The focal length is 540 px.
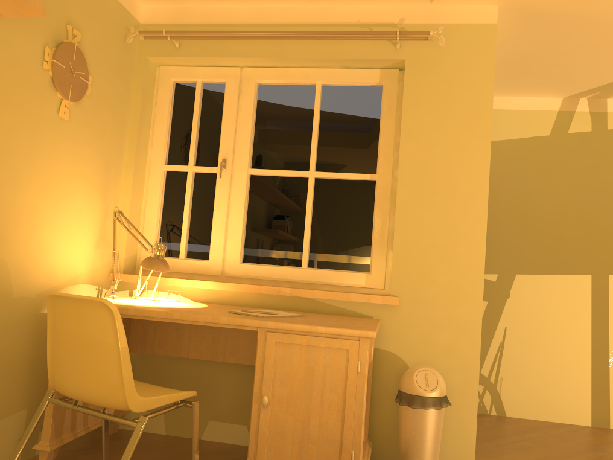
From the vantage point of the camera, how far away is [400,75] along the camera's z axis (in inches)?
118

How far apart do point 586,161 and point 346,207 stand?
2152mm

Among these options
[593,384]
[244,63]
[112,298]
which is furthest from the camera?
[593,384]

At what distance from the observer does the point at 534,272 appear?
157 inches

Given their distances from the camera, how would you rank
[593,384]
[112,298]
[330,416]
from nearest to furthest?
[330,416], [112,298], [593,384]

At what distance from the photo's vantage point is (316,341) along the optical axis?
211cm

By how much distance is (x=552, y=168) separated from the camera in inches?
159

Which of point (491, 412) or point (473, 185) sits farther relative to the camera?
point (491, 412)

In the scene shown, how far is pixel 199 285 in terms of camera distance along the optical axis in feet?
9.43

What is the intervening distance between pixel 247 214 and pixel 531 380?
246 cm

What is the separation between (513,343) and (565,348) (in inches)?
14.2

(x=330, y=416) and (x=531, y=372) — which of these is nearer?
(x=330, y=416)

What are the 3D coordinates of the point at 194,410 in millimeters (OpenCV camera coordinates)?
(-419, 674, 2002)

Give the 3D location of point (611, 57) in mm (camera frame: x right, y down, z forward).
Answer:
(1886, -1069, 3311)

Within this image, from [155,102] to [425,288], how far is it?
1.92 metres

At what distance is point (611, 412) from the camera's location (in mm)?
3805

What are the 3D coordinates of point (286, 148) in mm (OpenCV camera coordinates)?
(-116, -467, 3080)

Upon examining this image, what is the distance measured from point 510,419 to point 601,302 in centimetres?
107

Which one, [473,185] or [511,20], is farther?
[511,20]

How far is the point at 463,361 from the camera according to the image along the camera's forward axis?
2667 mm

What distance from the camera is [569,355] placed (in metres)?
3.89

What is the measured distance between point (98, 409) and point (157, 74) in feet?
6.34

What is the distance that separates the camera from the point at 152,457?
2.52 meters
